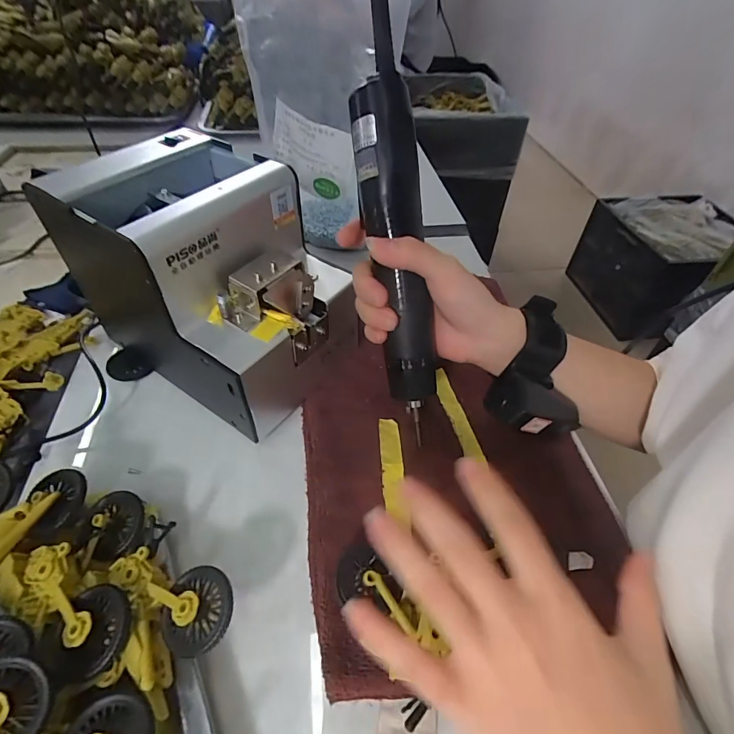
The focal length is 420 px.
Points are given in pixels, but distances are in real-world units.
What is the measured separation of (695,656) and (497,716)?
5.19 inches

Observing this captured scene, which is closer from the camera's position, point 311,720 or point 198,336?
point 311,720

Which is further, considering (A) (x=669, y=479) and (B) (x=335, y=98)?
(B) (x=335, y=98)

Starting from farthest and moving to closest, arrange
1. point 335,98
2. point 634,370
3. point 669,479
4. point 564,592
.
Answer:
point 335,98 > point 634,370 > point 669,479 > point 564,592

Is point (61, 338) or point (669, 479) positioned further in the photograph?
point (61, 338)

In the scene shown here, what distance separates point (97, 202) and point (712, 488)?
401 mm

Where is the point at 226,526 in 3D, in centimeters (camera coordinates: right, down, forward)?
(-9.2, 10.4, 27.7)

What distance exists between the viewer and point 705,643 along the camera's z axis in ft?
0.693

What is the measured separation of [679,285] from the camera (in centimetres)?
133.5

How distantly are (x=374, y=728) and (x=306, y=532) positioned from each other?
10.5 centimetres

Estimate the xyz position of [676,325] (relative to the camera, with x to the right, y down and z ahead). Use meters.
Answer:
(0.960, -0.130, 1.315)

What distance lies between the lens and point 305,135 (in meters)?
0.402

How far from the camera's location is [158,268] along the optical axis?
0.789ft

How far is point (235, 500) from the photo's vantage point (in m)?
0.288

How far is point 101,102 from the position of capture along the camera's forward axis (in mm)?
672

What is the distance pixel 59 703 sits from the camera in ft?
0.642

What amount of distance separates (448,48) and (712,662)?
2.592 m

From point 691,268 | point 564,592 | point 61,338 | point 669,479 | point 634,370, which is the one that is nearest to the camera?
point 564,592

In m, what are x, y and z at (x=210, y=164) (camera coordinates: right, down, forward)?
(-0.122, -0.158, 0.331)

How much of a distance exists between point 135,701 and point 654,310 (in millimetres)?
1611

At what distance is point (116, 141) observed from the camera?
26.76 inches

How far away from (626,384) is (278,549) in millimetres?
280

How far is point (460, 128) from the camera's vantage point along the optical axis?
113.2 centimetres
